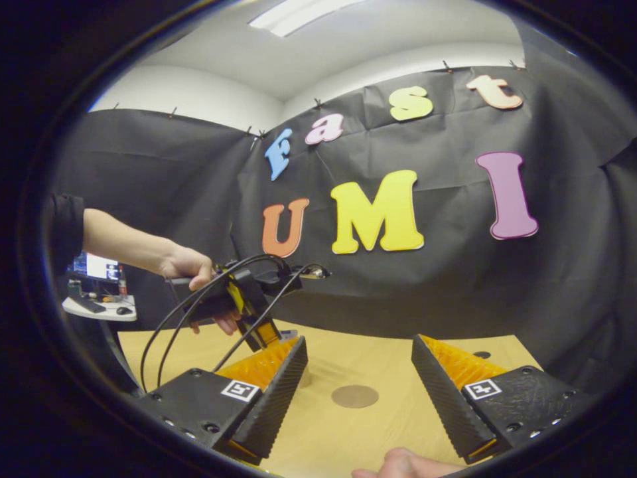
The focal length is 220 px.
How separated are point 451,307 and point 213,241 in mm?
1367

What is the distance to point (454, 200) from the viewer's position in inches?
20.83

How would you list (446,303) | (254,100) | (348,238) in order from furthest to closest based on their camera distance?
(254,100) > (348,238) > (446,303)

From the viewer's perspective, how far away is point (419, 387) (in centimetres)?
29.9

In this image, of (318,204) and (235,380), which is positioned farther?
(318,204)

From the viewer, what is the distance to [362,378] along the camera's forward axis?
0.38 metres

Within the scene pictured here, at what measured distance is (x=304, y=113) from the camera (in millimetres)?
1208

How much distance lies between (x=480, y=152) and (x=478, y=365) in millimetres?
713

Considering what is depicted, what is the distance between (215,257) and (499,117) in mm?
1691

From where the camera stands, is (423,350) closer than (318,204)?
Yes

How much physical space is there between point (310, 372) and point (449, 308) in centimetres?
43.8

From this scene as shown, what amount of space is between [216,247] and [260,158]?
2.523ft

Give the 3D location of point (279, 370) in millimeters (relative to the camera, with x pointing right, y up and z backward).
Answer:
(-27, -83, -98)

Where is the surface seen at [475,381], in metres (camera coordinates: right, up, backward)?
(0.069, -0.078, -0.057)

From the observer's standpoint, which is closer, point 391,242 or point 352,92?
point 391,242

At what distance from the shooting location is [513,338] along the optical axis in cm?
35.1

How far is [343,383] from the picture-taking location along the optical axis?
370mm

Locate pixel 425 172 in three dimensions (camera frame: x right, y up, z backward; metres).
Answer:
(0.353, 0.264, -0.623)

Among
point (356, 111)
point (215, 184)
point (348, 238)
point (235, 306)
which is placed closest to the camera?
point (235, 306)

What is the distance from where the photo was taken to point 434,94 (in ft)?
2.05

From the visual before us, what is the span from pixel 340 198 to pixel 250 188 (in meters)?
0.80

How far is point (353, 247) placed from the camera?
2.471 feet

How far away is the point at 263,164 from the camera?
1.38 metres
